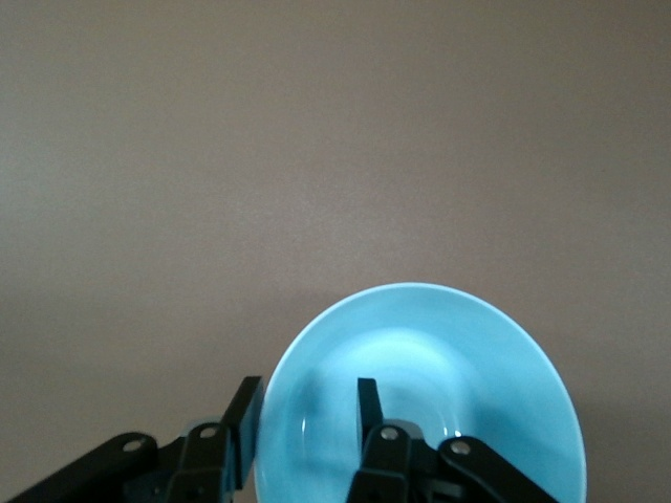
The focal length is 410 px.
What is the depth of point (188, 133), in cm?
24.9
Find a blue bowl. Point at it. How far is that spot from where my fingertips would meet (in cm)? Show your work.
Where the fingertips would meet: pixel (311, 400), depth ≈ 16.4 cm
Blue bowl: pixel (457, 369), depth ≈ 19.5 cm
Ahead = object depth - fingertip depth = 19.5 - 16.4 = 3.1 cm
Right of the fingertips ≈ 6.8 cm
Down from the fingertips ≈ -0.4 cm
Straight-line distance = √(ahead² + right² + down²) = √(3.1² + 6.8² + (-0.4)²) = 7.5 cm
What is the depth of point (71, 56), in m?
0.265
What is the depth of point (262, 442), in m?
0.156
